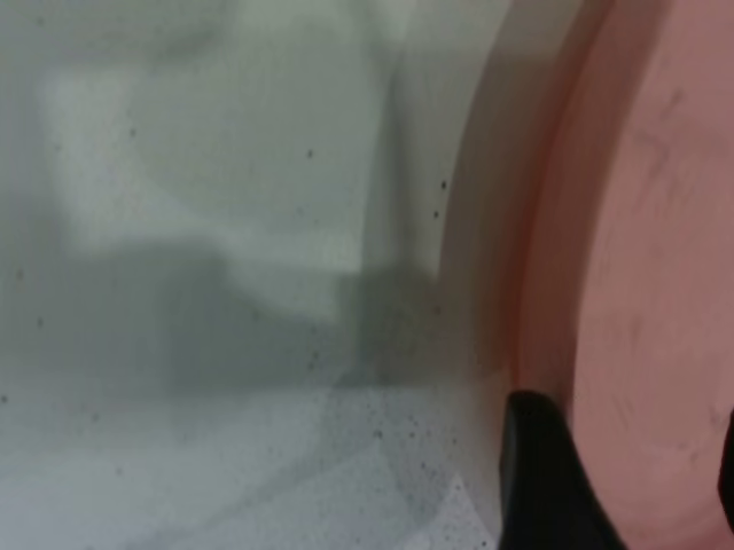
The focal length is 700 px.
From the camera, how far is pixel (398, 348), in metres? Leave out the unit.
0.134
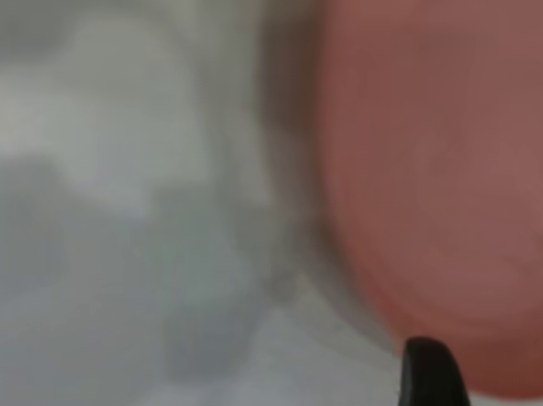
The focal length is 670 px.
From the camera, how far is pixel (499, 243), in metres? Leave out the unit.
0.241
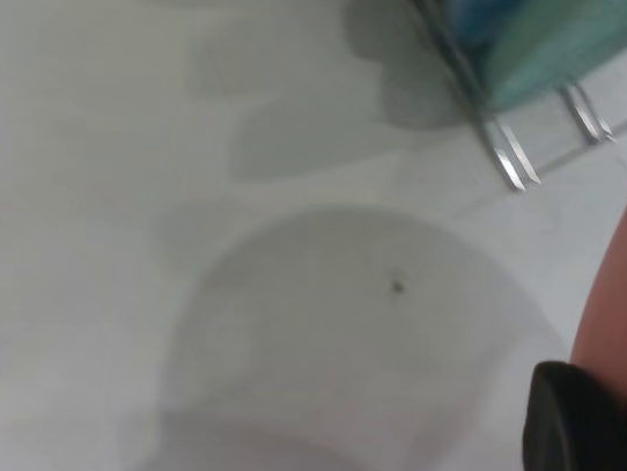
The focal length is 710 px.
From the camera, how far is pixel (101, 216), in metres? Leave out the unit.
0.222
